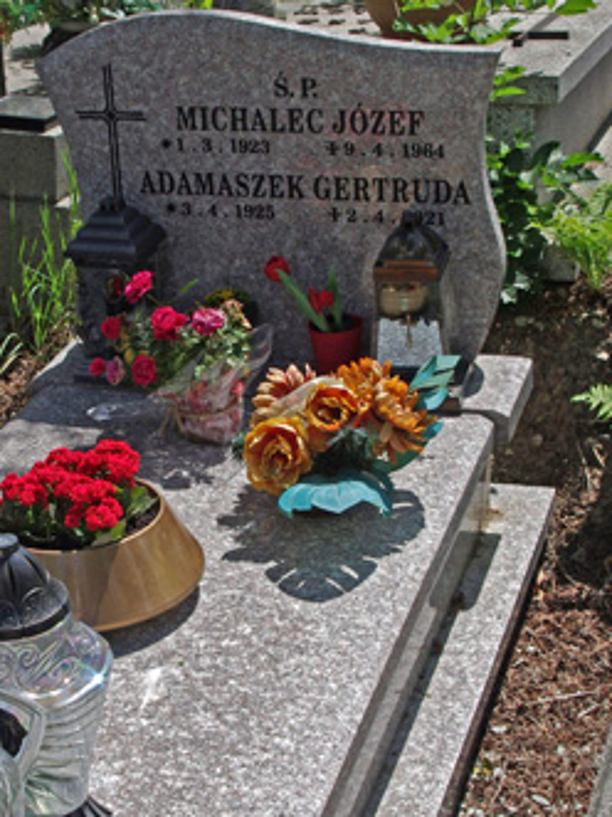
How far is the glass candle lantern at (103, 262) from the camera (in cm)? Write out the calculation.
Endpoints: (161, 225), (85, 349)
Real size ≈ 22.8 cm
Size in pixels = √((161 − 85)² + (349 − 225)²) = 145 px
Focal length ≈ 1840 px
Distance = focal length × real size ÷ size in pixels = 1840 × 22.8 ÷ 145 = 289.3 cm
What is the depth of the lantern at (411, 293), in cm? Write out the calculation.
Endpoints: (411, 208), (411, 376)
Real size ≈ 27.9 cm
Size in pixels = 376 − 208 = 168 px
Distance = focal length × real size ÷ size in pixels = 1840 × 27.9 ÷ 168 = 305.6 cm
